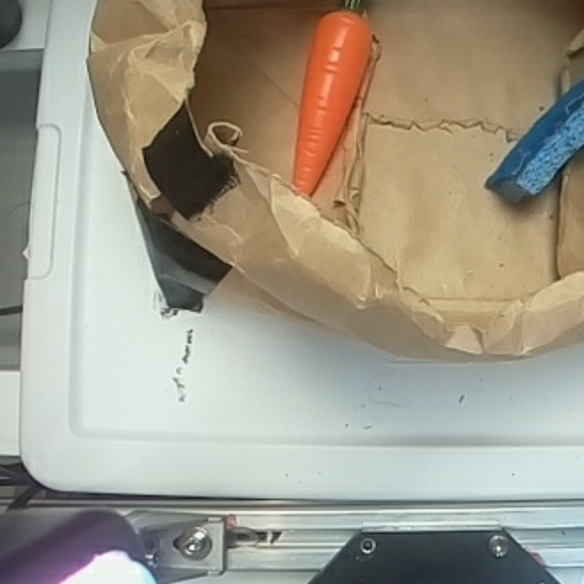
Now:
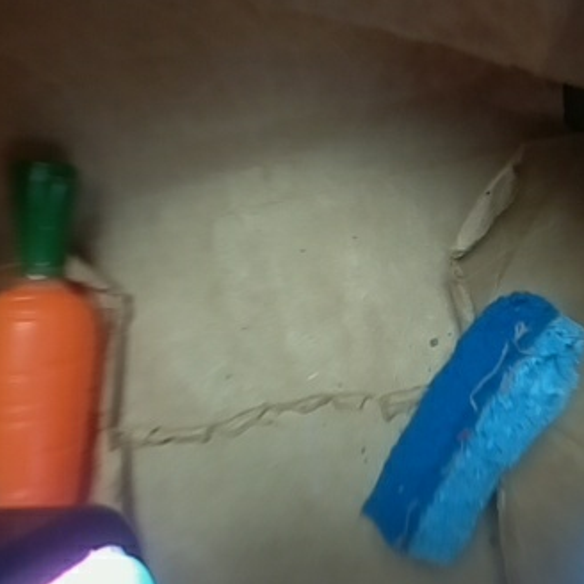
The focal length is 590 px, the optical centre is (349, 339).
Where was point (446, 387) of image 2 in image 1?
[550, 113]
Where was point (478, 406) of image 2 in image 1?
[569, 113]
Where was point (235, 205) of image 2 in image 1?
[448, 12]
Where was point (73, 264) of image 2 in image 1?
[364, 14]
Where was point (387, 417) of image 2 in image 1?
[508, 140]
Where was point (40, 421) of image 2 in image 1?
[338, 82]
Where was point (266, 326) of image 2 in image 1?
[452, 78]
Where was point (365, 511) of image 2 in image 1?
[487, 184]
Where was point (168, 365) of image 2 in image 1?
[394, 86]
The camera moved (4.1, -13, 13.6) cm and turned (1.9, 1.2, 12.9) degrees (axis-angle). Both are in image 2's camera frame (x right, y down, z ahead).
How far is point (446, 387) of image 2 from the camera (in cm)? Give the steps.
In image 1: (550, 113)
Lens distortion: small
Corrected for the turn = (550, 113) rotated by (-1.9, -1.2, -12.9) degrees = (482, 99)
Parallax in y = 99 - 387 = -288 px
Pixels from centre = 99 - 339 = -240 px
Depth = (focal length × move down - pixels from centre × move ahead) / parallax = (590 × (-13) - (-240) × 13.6) / (-288) = (-7670 - (-3264)) / (-288) = -4406 / (-288) = 15.3 cm
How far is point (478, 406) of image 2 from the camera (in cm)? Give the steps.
In image 1: (569, 113)
Lens distortion: small
Corrected for the turn = (569, 113) rotated by (-1.9, -1.2, -12.9) degrees = (500, 95)
Parallax in y = 95 - 406 = -311 px
Pixels from centre = 95 - 339 = -244 px
Depth = (focal length × move down - pixels from centre × move ahead) / parallax = (590 × (-13) - (-244) × 13.6) / (-311) = (-7670 - (-3318.4)) / (-311) = -4351.6 / (-311) = 14.0 cm
